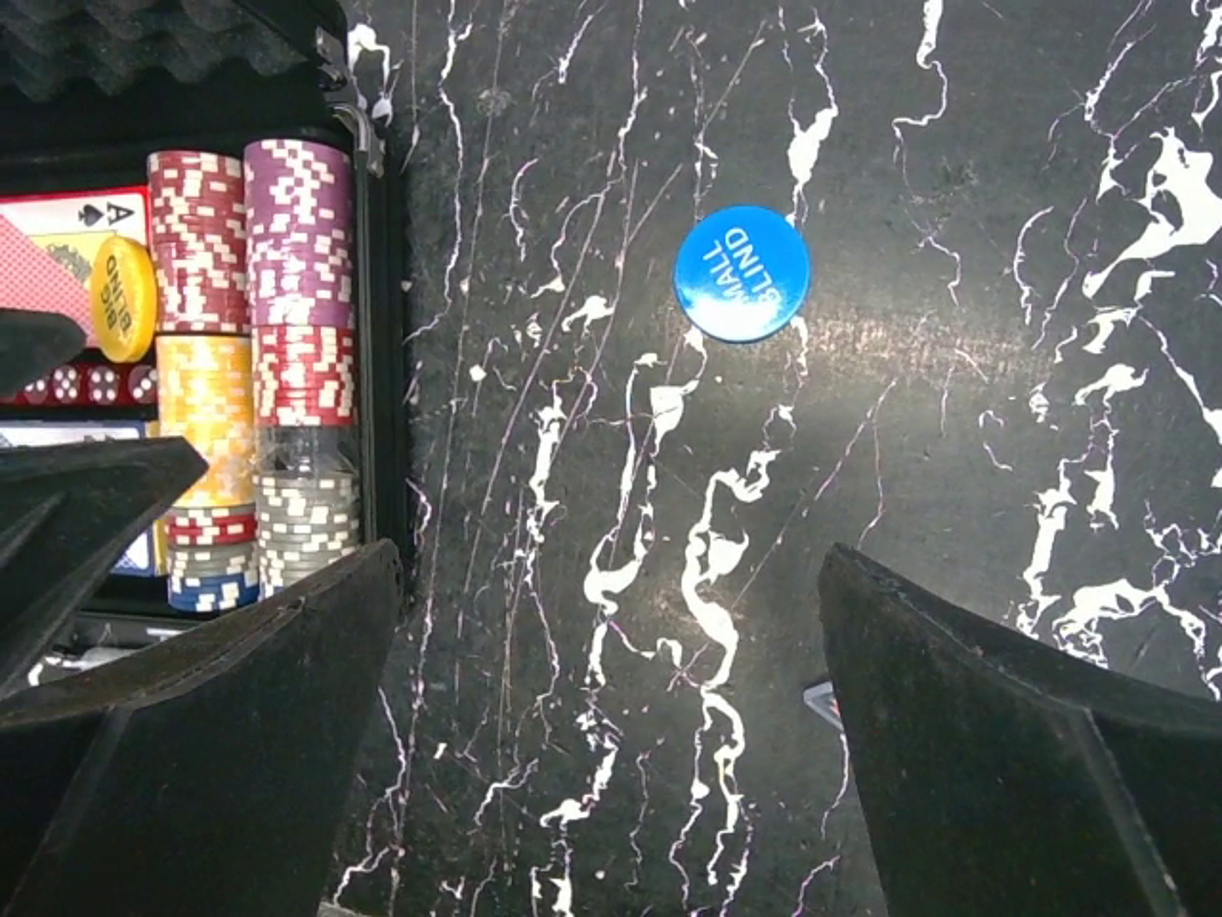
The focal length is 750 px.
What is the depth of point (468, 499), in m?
0.316
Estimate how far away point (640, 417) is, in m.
0.297
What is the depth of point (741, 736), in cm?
29.9
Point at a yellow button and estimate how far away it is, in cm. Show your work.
Position in the image: (121, 285)
Edges: (120, 237), (128, 361)
Apparent span = √((128 - 120)² + (361 - 237)²) = 124 px
Actual span ≈ 4.8 cm
Distance from the camera = focal length × actual span / apparent span = 750 × 4.8 / 124 = 29.0 cm
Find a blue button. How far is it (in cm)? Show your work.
Position in the image: (745, 268)
Edges: (693, 322), (790, 225)
Apparent span = √((790 - 693)² + (322 - 225)²) = 137 px
Actual span ≈ 4.9 cm
Distance from the camera = focal length × actual span / apparent span = 750 × 4.9 / 137 = 26.8 cm
